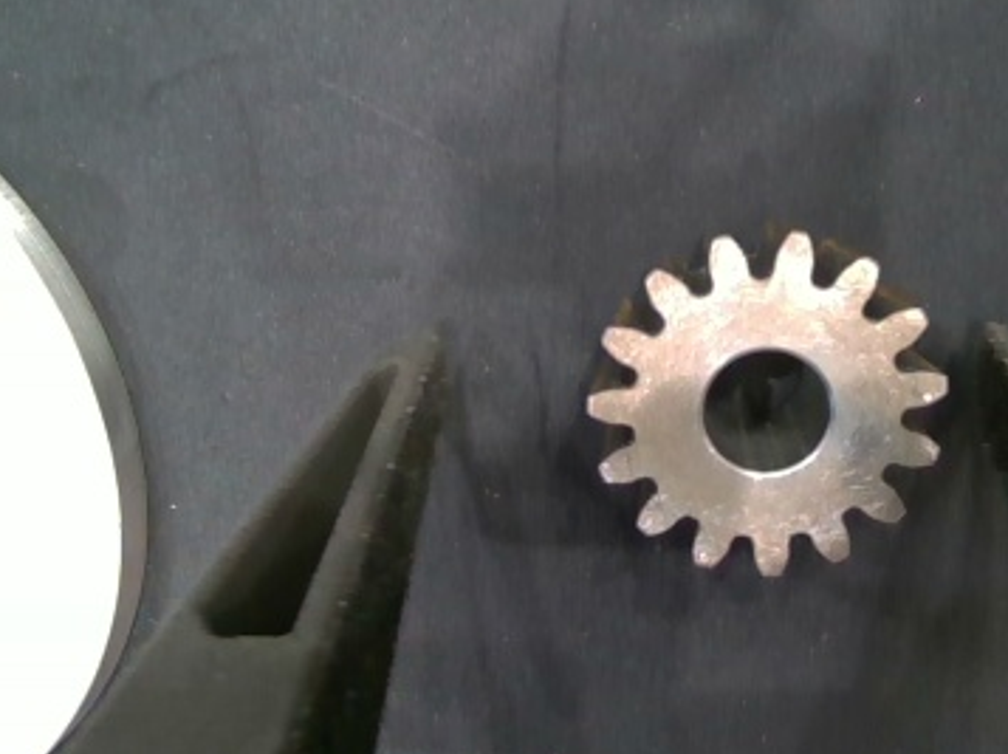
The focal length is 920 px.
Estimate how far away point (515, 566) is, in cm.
14.1
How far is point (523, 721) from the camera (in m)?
0.15
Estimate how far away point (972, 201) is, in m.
0.12
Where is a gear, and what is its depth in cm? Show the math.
Pixel: (772, 314)
Edges: (748, 538), (787, 238)
Span in the image = sqrt((787 - 748)^2 + (538 - 238)^2) = 303 px
True span ≈ 3.8 cm
Distance = focal length * true span / span in the image = 920 * 3.8 / 303 = 11.5 cm
